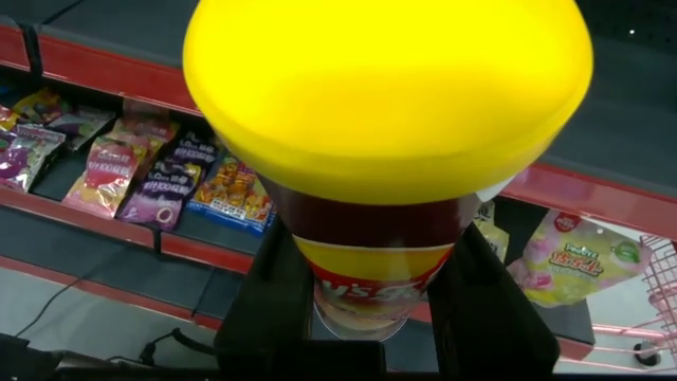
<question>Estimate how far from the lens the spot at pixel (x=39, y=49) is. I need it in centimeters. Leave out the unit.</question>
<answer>35.5</answer>
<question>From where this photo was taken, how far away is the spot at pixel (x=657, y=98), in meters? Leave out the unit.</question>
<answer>0.417</answer>
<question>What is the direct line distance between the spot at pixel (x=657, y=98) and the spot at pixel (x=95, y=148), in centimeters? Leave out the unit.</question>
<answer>93.9</answer>
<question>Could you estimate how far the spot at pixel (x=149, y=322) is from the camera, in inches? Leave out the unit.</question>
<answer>41.2</answer>
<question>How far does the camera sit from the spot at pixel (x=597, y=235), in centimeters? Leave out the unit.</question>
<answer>57.7</answer>
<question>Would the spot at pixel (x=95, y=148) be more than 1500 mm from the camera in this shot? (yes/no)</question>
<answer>no</answer>
